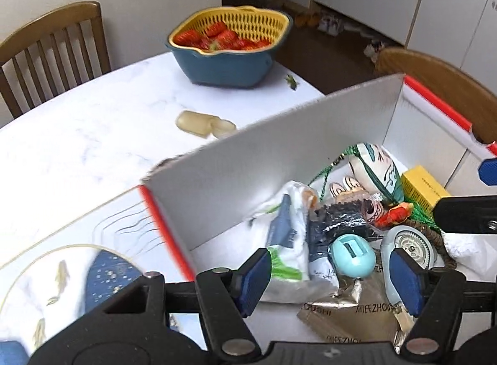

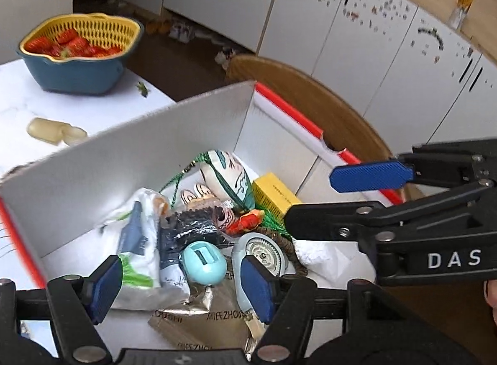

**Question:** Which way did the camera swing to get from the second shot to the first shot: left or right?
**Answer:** left

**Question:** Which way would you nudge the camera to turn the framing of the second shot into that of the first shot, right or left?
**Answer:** left

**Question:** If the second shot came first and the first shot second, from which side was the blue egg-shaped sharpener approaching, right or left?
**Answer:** left

